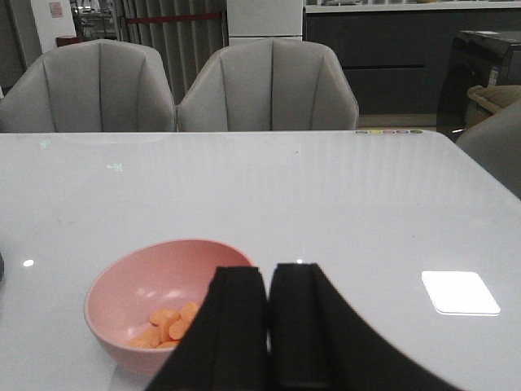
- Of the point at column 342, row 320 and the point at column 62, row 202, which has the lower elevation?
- the point at column 62, row 202
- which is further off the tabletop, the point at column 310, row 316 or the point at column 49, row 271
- the point at column 310, row 316
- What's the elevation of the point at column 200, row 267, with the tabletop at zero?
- 40 mm
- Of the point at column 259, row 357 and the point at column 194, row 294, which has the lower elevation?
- the point at column 194, row 294
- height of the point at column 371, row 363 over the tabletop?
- 206 mm
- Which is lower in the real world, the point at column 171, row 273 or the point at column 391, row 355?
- the point at column 171, row 273
